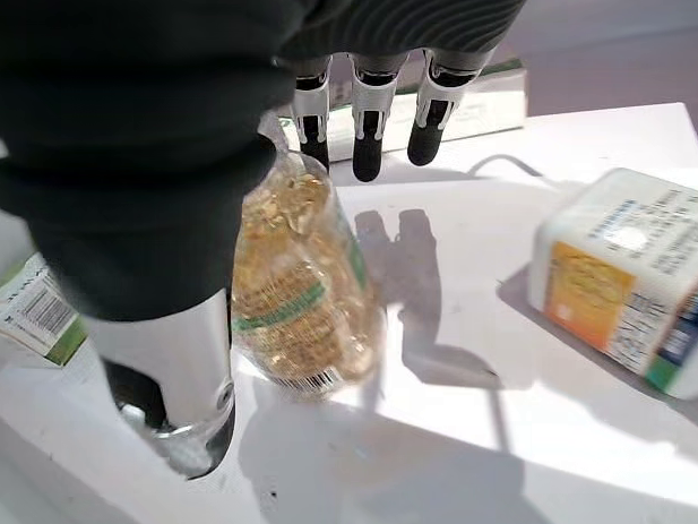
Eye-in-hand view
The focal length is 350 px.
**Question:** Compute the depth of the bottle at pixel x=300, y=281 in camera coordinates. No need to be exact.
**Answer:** Roughly 10 cm.

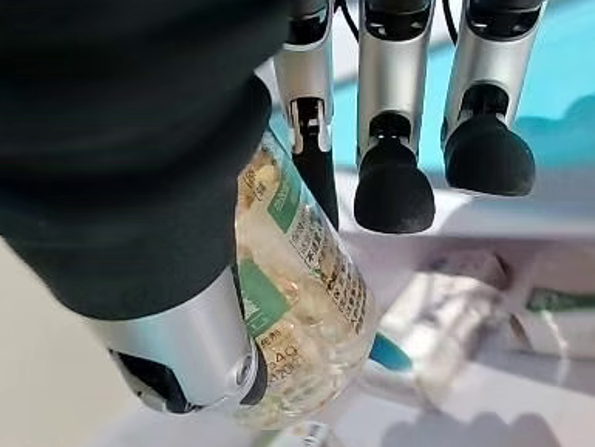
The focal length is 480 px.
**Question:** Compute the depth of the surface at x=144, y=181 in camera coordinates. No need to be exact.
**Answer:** Roughly 5 cm.

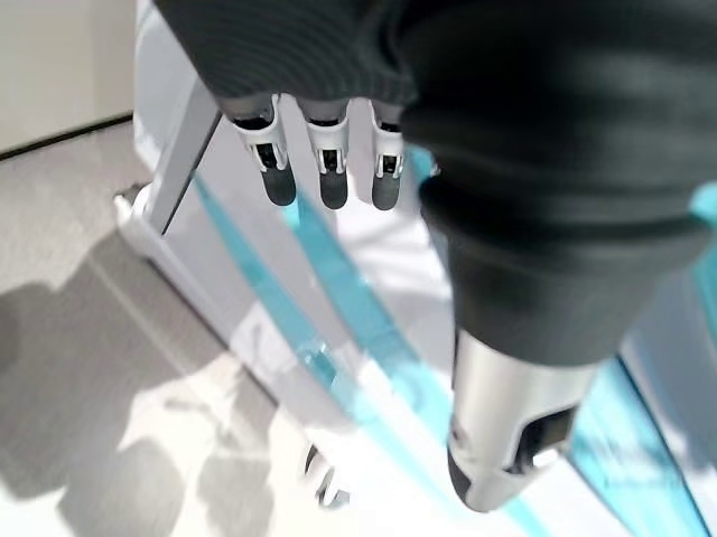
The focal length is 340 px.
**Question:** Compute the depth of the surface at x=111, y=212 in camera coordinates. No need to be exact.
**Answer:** Roughly 57 cm.

